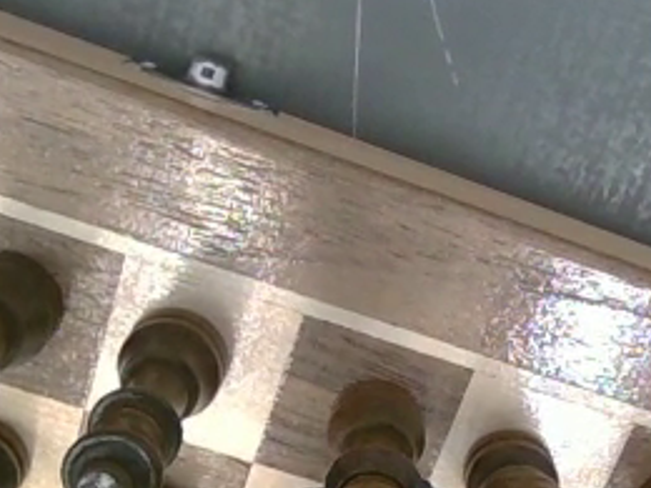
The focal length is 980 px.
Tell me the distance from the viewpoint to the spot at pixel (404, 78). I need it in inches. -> 7.0 in
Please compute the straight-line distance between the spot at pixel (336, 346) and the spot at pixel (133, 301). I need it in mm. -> 35 mm
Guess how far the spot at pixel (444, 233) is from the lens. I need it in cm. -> 16.0 cm
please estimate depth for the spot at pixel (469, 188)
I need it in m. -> 0.174 m
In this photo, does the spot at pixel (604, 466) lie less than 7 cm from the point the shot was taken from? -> nope
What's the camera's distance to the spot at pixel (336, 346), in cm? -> 16.6 cm
